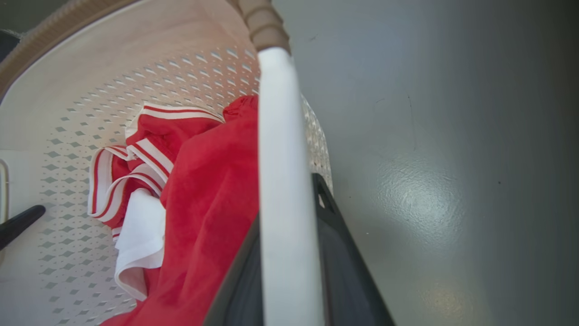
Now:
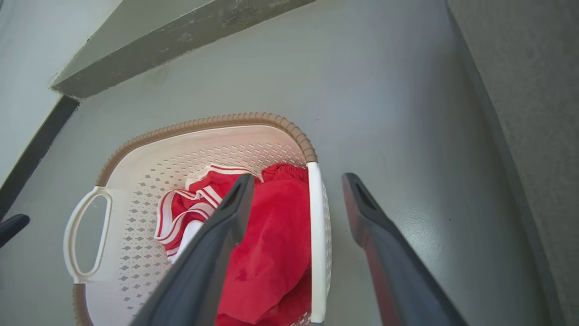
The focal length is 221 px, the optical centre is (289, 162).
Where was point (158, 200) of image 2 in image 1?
[89, 162]
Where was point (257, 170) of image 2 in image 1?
[220, 111]
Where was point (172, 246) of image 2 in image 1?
[117, 224]
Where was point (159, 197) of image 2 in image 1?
[89, 158]
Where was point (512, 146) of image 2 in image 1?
out of view
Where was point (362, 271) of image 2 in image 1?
[381, 257]
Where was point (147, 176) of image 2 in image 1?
[60, 129]
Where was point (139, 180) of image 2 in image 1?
[47, 136]
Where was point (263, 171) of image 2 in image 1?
[224, 111]
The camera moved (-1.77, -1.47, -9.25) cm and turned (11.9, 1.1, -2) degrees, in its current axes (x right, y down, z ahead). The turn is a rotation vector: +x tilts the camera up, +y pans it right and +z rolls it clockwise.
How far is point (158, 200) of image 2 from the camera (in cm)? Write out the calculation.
Same point in image 1: (89, 162)
Lens distortion: too large to triangulate
Depth ≈ 27.8 cm
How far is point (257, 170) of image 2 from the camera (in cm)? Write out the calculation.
Same point in image 1: (220, 111)
Lens distortion: small
With the camera's turn undone = (220, 111) rotated by (-11.9, -1.1, 2) degrees = (218, 155)
Parallax in x = 218 − 257 = -39 px
Pixels from centre = 218 − 289 = -71 px
Depth = (focal length × move right − pixels from centre × move ahead) / parallax = (221 × (-1.77) − (-71) × (-9.25)) / (-39) = (-391.17 − 656.75) / (-39) = -1047.92 / (-39) = 26.9 cm
